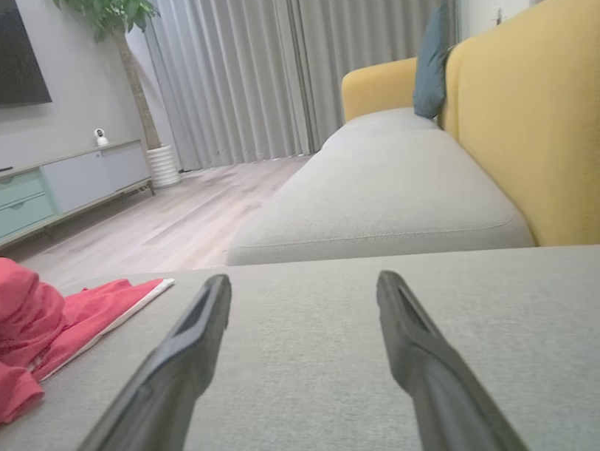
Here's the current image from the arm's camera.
Is the spot at (587,81) located more distant from the camera compared to the spot at (314,15)? True or false?
false
What depth would a depth sensor at the camera report for the spot at (140,190)?
343 centimeters
What's the distance from my viewpoint to the spot at (530,55)?
64 centimeters
Find the depth of the spot at (140,202).
306 centimeters
What's the distance from my viewpoint to the spot at (71,226)?
271 centimeters
Where along the depth axis is the spot at (565,118), counting from the camera?
50 centimeters
Q: distance between the spot at (140,190) and the spot at (587,81)?
350 centimeters
